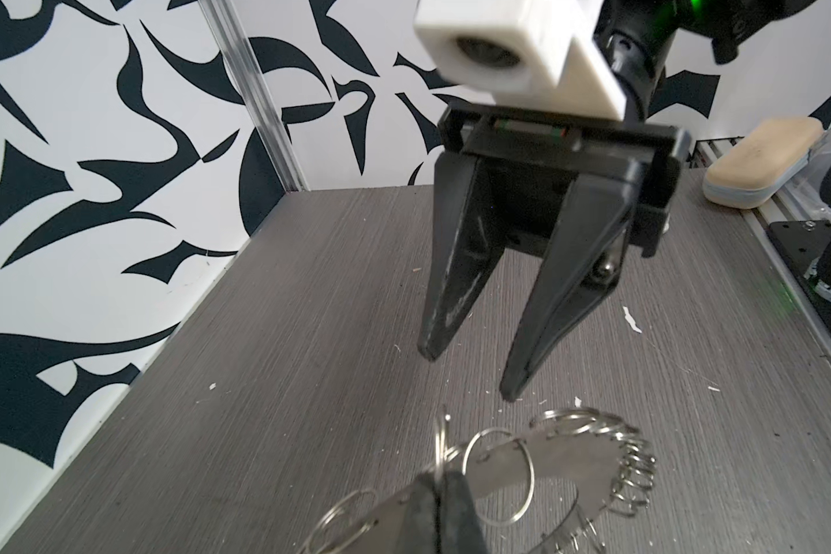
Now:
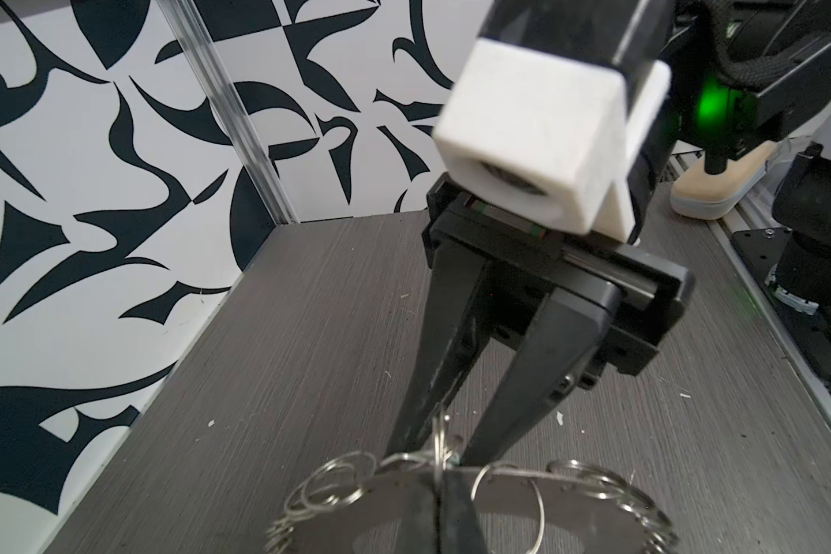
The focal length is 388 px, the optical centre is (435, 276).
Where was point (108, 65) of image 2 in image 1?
[118, 6]
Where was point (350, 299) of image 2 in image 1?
[359, 269]
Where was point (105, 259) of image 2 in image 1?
[109, 211]
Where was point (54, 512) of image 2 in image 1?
[49, 464]
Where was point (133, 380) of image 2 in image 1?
[134, 338]
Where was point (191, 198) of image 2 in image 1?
[200, 156]
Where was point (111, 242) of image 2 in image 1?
[116, 193]
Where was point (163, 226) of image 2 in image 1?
[170, 182]
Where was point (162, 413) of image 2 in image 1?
[162, 373]
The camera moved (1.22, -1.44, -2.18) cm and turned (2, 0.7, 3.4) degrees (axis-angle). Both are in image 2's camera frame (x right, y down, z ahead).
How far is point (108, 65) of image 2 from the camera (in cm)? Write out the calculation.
In image 1: (118, 6)
Lens distortion: small, but non-square pixels can throw off triangulation
Estimated depth: about 50.4 cm
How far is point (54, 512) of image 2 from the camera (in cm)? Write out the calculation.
In image 1: (49, 464)
Lens distortion: small, but non-square pixels can throw off triangulation
Estimated depth: about 41.6 cm
